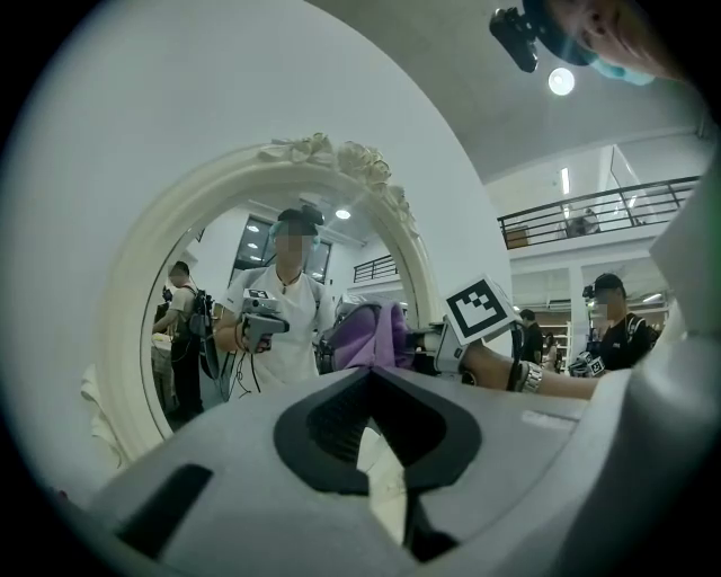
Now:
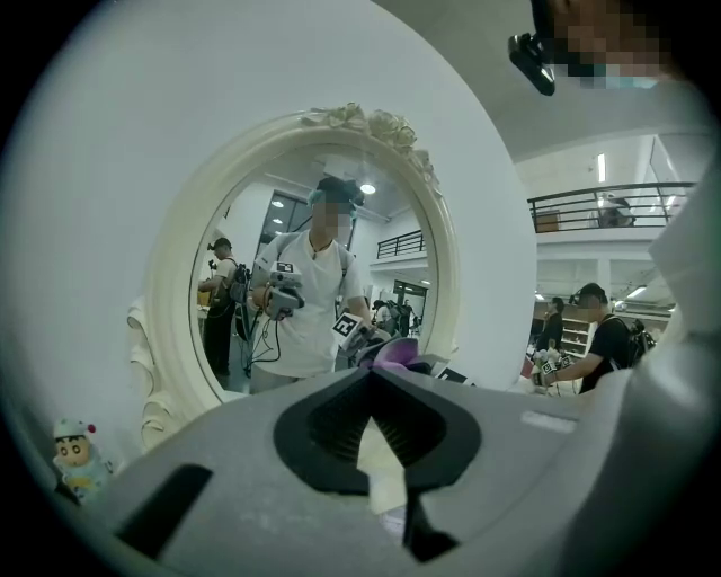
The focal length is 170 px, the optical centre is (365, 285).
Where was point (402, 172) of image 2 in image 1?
[376, 211]
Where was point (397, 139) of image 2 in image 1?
[369, 175]
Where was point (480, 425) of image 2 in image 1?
on the gripper
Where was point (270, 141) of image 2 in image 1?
[219, 182]
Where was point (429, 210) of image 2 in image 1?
[406, 251]
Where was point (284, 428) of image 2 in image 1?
on the gripper
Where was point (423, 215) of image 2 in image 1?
[399, 256]
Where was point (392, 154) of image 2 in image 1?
[364, 192]
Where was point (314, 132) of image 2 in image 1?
[274, 168]
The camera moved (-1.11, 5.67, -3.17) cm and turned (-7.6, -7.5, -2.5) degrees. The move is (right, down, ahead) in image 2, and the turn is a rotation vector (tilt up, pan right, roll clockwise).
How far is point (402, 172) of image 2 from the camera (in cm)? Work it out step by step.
In image 1: (376, 211)
Lens distortion: too large to triangulate
Depth by eye: about 31.1 cm
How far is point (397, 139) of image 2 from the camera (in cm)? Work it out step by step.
In image 1: (369, 175)
Lens distortion: too large to triangulate
Depth by eye: about 25.9 cm
